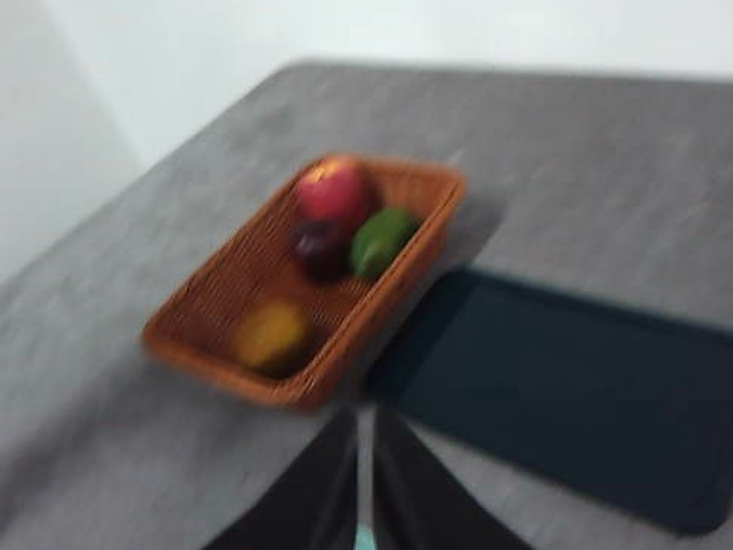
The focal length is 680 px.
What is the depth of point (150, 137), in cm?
155.5
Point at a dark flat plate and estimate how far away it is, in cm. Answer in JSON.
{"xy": [576, 394], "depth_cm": 49.1}
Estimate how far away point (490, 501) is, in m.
0.452
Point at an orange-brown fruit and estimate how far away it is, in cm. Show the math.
Pixel: (272, 335)
Edge pixels: (241, 324), (305, 351)
Size in pixels = sqrt((305 - 241)^2 + (351 - 324)^2) = 69 px
Physical size: about 5.9 cm
Distance from the camera = focal length * physical size / size in pixels = 680 * 5.9 / 69 = 58.1 cm
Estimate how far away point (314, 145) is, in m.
0.872
